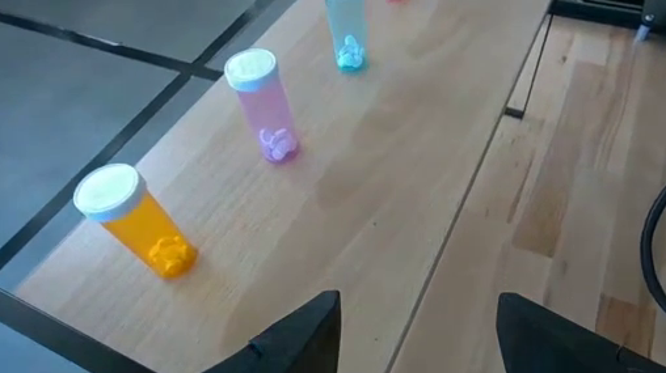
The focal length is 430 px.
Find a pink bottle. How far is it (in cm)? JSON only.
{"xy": [252, 76], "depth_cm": 20.7}
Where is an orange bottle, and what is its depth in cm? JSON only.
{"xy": [116, 202], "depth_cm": 16.8}
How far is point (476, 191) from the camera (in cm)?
42.1
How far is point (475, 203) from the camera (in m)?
0.41
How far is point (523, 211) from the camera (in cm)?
40.5
